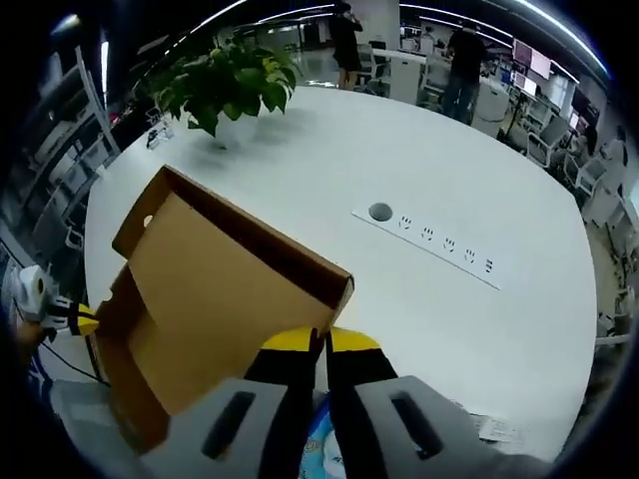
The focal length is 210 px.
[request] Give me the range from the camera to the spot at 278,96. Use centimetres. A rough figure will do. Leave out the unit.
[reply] 41
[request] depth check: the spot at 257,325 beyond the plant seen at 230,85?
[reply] Nope.
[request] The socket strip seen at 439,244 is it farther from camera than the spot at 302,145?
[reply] Nope.
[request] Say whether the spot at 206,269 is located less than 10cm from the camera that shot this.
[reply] Nope.
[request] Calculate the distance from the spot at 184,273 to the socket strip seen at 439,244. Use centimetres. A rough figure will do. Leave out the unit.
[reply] 35
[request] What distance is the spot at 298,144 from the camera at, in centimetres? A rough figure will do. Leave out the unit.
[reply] 49
